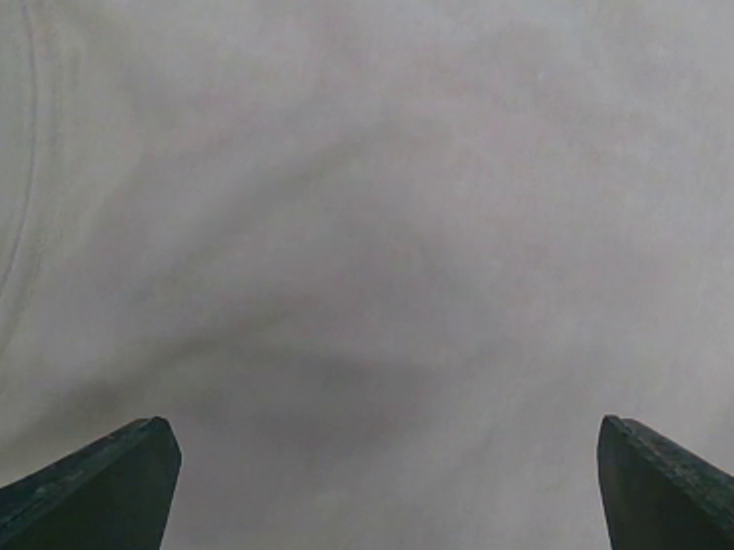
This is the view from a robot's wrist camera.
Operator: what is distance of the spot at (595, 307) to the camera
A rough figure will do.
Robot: Depth: 21 cm.
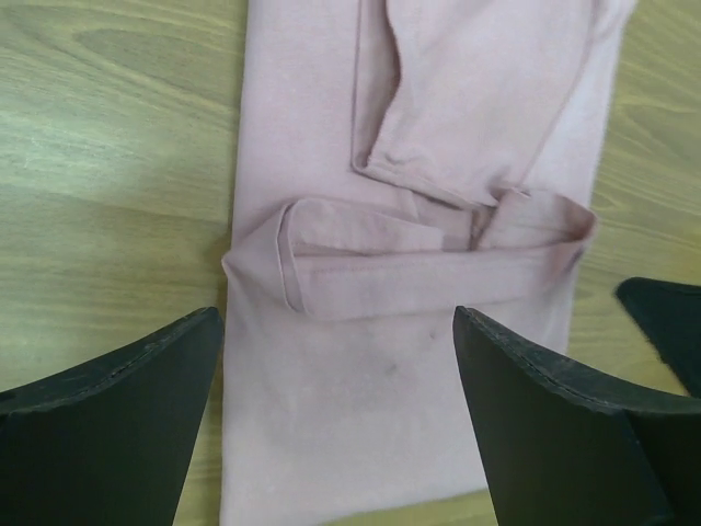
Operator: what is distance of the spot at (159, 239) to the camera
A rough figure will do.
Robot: Depth: 20 cm.
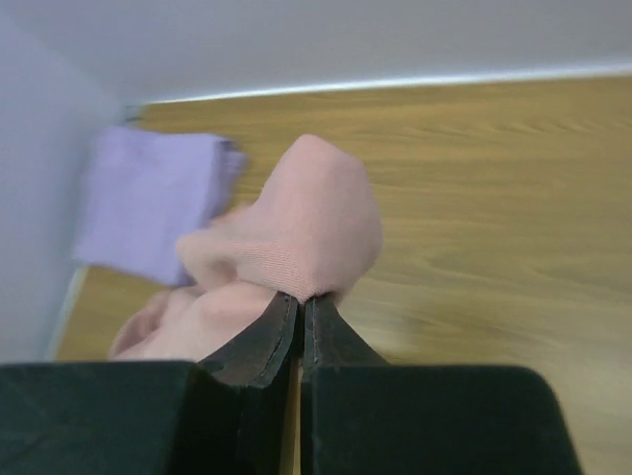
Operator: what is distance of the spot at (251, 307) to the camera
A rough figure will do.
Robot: Depth: 15 cm.
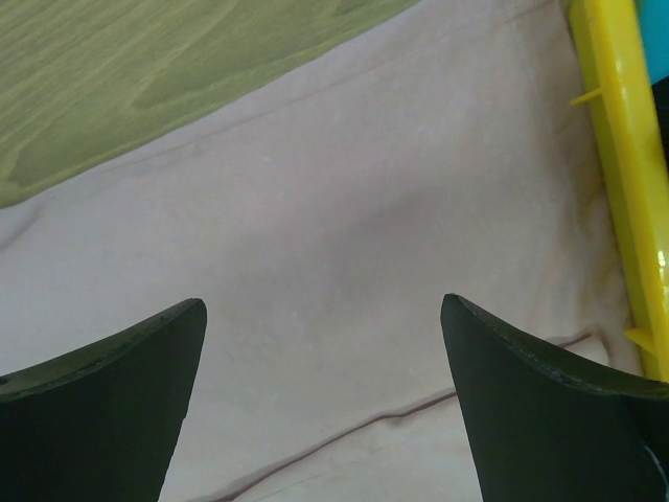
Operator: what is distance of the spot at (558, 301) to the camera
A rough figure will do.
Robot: Depth: 23 cm.
